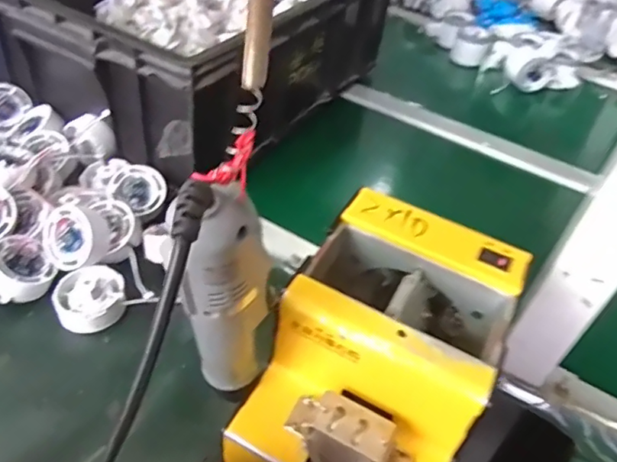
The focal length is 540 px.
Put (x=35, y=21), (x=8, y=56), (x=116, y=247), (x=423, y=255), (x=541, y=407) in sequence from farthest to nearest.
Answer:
(x=8, y=56) → (x=35, y=21) → (x=116, y=247) → (x=541, y=407) → (x=423, y=255)

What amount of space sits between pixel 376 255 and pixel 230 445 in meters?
0.151

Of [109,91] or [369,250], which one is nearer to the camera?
[369,250]

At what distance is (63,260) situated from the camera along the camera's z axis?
463 millimetres

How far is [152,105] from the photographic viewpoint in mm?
506

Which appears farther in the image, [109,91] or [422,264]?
[109,91]

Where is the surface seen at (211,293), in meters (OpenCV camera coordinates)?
(-0.042, 0.027, 0.231)

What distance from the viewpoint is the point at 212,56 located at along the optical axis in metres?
0.473

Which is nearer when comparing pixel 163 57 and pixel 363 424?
pixel 363 424

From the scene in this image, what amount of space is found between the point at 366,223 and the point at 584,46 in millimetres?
845

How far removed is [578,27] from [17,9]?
92.1 cm

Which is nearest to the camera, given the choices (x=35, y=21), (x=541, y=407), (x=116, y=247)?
(x=541, y=407)

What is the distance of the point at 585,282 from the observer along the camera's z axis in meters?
0.372

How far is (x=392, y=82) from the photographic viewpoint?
1.172 metres

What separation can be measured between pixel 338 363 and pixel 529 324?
165 millimetres

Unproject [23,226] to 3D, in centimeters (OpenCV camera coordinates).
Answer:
(-25.9, -0.4, 48.6)

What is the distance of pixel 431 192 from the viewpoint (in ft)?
3.083

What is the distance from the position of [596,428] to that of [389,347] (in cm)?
23.3

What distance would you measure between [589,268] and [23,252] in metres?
0.442

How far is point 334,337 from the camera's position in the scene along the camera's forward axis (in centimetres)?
30.9

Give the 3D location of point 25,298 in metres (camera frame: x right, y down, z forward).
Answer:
(-0.238, 0.057, 0.452)

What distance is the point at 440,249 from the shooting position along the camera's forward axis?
357 millimetres

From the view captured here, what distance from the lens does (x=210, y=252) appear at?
0.682 ft
